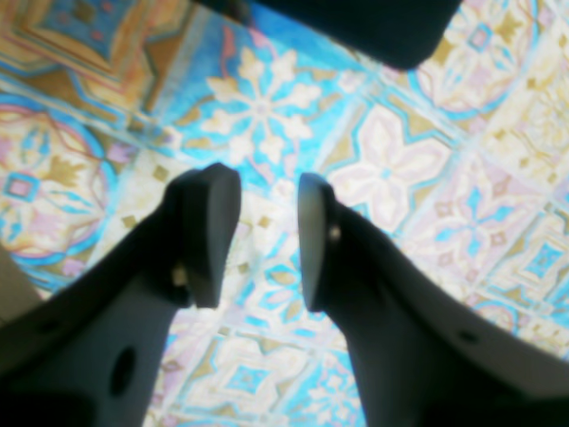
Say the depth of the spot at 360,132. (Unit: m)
Approx. 0.195m.
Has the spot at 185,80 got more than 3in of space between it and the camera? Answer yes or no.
Yes.
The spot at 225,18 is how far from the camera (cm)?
Approx. 15.0cm.
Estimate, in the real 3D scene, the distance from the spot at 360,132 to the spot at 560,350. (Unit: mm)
Approx. 344mm.
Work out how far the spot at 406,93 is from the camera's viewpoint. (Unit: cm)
Approx. 19.5cm.
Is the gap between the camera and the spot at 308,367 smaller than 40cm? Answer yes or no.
Yes.
